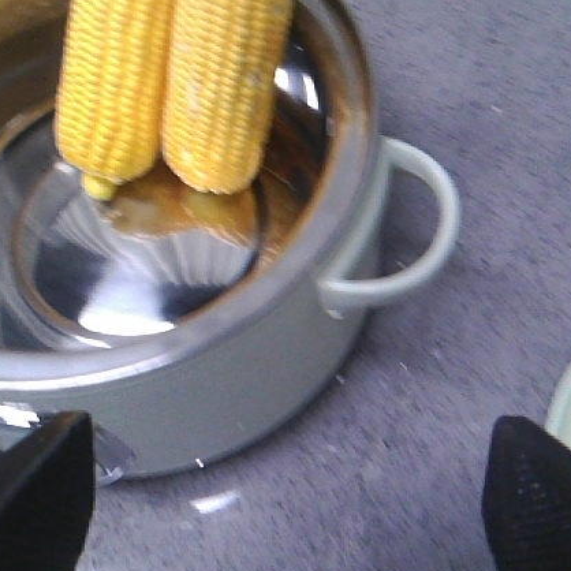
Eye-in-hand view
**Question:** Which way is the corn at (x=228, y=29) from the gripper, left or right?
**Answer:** Left

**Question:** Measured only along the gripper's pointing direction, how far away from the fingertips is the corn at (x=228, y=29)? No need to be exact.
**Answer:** 19 cm

